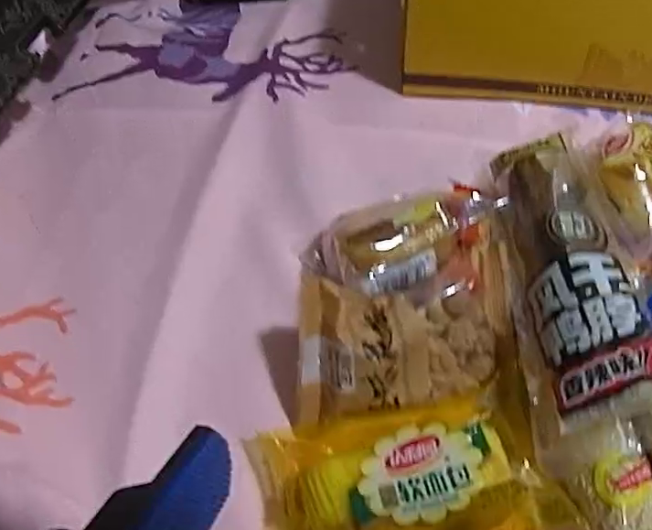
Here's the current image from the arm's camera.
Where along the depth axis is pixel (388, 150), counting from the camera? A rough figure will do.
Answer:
322 millimeters.
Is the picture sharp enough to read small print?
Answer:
No, the image is rather soft and blurry, so small print can't be read clearly.
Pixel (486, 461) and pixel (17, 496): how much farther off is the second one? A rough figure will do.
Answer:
31 millimeters.
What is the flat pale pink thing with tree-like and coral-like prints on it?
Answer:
A printed cloth
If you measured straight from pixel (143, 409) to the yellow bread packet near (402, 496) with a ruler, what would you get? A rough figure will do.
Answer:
125 millimeters.
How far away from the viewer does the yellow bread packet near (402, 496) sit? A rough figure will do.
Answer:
170 millimeters.
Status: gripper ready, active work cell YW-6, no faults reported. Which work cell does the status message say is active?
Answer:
YW-6
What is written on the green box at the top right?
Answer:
The box at the top right is yellow-gold rather than green, and the lettering along its lower edge is too blurry to read fully.
